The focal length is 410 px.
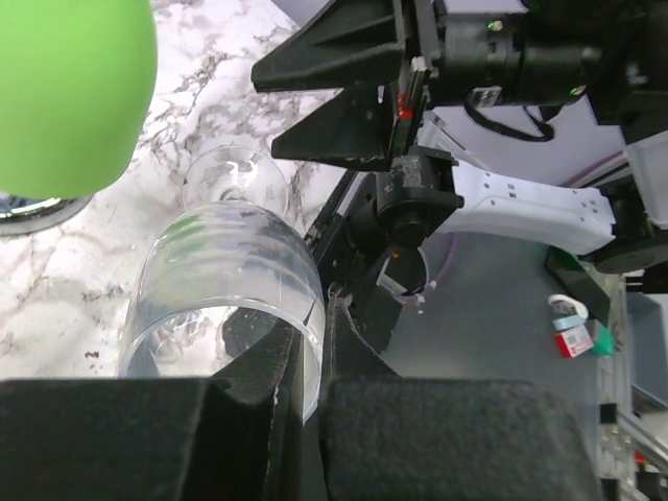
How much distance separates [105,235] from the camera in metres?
0.352

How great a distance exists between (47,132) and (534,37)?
10.17 inches

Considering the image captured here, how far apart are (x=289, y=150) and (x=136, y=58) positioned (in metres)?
0.131

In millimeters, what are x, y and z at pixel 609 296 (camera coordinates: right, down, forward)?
(486, 74, 725)

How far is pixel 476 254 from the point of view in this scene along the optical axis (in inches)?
23.94

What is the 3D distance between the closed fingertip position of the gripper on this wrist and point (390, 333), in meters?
0.335

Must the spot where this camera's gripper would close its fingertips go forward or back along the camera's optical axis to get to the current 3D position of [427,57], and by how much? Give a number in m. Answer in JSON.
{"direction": "forward", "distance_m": 0.073}

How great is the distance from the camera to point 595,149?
2.063 feet

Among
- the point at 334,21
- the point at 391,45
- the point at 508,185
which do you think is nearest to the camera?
the point at 391,45

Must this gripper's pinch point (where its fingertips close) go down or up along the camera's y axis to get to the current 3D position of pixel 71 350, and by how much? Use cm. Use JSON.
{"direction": "down", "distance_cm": 5.3}

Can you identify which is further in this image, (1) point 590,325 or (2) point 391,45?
(1) point 590,325

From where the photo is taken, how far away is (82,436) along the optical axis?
0.031 metres

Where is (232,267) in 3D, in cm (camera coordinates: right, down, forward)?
(-3.6, 0.4, 14.1)

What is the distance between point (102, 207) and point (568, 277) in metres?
0.675

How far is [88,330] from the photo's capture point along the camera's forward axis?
319 mm

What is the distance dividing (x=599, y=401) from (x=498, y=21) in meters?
0.611

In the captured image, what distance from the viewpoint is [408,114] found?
9.63 inches

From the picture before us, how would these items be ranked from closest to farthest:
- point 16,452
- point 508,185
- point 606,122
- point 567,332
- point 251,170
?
point 16,452, point 606,122, point 508,185, point 251,170, point 567,332

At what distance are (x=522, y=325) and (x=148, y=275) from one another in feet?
1.875

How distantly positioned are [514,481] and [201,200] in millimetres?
416

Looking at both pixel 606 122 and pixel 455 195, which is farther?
pixel 455 195

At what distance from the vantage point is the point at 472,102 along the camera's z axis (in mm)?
261

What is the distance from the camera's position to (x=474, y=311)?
0.556 metres

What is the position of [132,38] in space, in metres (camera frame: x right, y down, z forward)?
(-0.076, -0.080, 0.149)

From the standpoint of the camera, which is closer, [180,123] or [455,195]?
[455,195]

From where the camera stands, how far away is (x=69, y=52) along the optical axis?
13.5cm

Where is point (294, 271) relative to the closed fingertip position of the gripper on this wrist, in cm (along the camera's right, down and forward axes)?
(-0.9, -1.3, 0.2)
